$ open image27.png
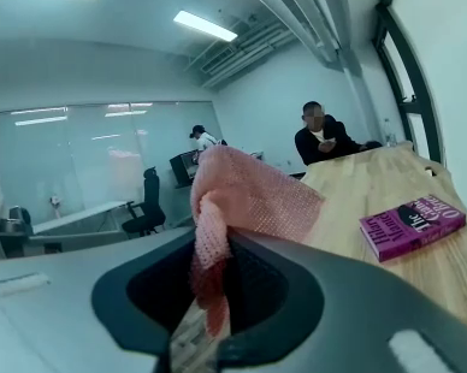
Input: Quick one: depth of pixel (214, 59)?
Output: The distance from the camera to pixel (214, 59) is 323 centimeters.
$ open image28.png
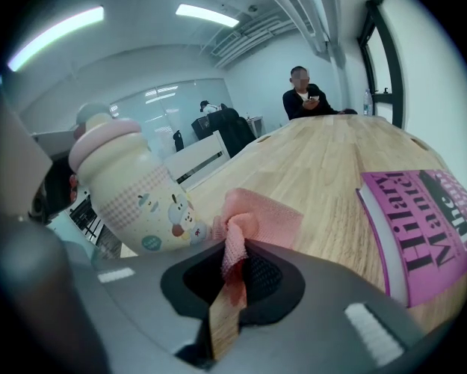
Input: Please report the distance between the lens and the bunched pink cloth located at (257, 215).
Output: The estimated depth of the bunched pink cloth located at (257, 215) from the camera is 11 centimeters.
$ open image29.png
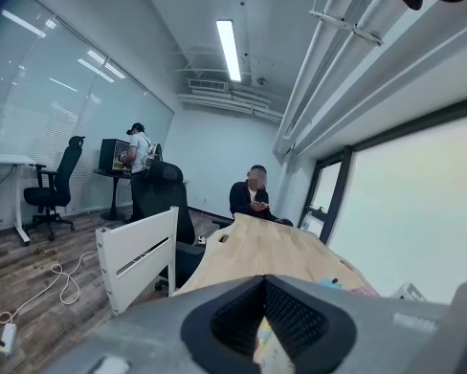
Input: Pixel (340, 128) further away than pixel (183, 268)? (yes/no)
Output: yes
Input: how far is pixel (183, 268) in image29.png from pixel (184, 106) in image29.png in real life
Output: Between pixel (184, 106) in image29.png and pixel (183, 268) in image29.png, the distance is 418 centimeters.
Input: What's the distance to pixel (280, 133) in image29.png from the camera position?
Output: From the lens, pixel (280, 133) in image29.png is about 221 centimeters away.
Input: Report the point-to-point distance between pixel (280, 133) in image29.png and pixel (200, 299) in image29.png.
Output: The real-world distance between pixel (280, 133) in image29.png and pixel (200, 299) in image29.png is approximately 247 centimeters.
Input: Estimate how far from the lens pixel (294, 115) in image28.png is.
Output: The estimated depth of pixel (294, 115) in image28.png from the camera is 90 centimeters.
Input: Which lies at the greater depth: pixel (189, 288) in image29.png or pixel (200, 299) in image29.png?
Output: From the camera's viewpoint, the farther of pixel (189, 288) in image29.png and pixel (200, 299) in image29.png is pixel (189, 288) in image29.png.
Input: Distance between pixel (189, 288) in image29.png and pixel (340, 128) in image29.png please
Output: The 3D distance between pixel (189, 288) in image29.png and pixel (340, 128) in image29.png comes to 159 centimeters.
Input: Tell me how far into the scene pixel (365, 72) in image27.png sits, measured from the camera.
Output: Measured from the camera, pixel (365, 72) in image27.png is 167 centimeters away.
